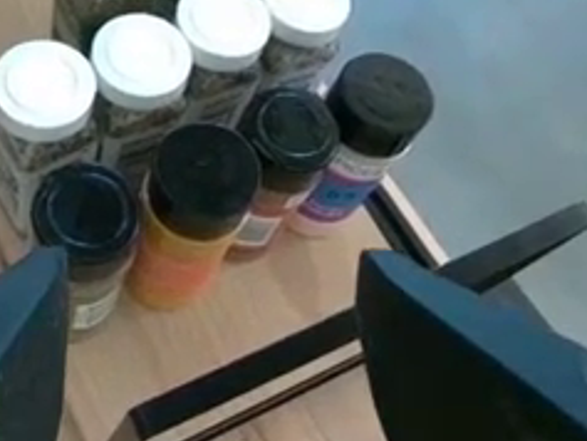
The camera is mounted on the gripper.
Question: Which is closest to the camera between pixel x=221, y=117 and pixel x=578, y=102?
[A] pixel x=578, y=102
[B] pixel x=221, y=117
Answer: B

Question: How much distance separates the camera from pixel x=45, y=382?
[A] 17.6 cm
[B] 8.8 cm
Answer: B

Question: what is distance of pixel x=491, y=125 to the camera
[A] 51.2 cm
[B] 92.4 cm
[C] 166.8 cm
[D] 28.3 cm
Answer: C

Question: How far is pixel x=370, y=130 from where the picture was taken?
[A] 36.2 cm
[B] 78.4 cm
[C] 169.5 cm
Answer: A

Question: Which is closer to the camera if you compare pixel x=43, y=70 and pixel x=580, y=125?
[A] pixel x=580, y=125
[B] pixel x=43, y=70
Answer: B

